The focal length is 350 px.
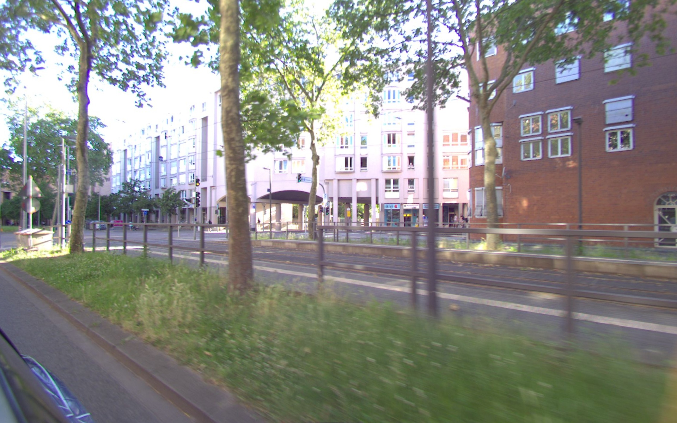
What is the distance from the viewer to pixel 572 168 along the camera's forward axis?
78.4 feet

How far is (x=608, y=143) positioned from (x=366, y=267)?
2136cm

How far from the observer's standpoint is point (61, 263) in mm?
9481

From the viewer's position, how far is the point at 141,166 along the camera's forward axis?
7294cm

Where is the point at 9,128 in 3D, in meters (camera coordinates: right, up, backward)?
(-41.71, 10.32, -45.35)

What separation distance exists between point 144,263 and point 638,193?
1058 inches

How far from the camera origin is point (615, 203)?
73.3ft

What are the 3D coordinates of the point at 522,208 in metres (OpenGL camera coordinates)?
(13.93, 0.14, -25.96)

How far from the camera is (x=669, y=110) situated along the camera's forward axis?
2077cm

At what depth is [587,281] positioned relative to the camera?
26.7ft

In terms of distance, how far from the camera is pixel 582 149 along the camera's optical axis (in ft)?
38.9

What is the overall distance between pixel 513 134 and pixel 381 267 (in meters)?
21.2

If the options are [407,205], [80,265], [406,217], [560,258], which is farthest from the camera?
[406,217]

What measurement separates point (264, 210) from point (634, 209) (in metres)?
38.6

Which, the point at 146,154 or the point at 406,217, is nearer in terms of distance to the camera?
the point at 406,217

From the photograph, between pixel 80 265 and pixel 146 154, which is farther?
pixel 146 154

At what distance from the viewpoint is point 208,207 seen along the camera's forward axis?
175ft

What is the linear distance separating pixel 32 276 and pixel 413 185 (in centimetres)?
4189

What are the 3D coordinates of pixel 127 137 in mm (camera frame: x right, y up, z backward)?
(-46071, 15908, -78746)

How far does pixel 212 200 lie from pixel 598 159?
152 ft

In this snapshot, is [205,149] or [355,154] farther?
[205,149]

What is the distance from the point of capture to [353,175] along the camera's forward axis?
144 ft

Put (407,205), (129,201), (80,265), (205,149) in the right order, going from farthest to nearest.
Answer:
(129,201) > (205,149) > (407,205) > (80,265)
